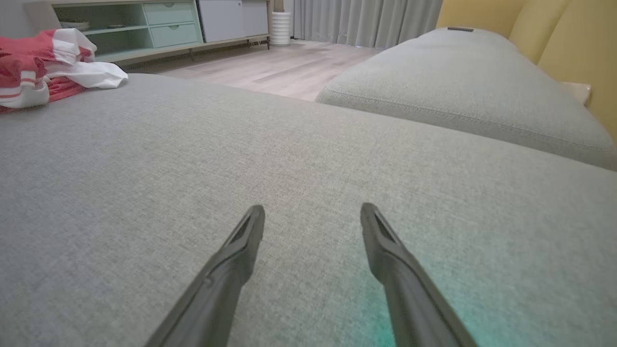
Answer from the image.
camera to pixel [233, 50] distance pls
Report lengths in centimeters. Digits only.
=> 274.8
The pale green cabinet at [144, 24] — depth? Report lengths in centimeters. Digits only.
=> 166.3
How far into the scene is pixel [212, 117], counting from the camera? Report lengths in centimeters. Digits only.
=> 23.6
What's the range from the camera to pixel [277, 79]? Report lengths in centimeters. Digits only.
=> 180.8
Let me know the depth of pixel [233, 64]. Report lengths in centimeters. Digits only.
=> 218.7
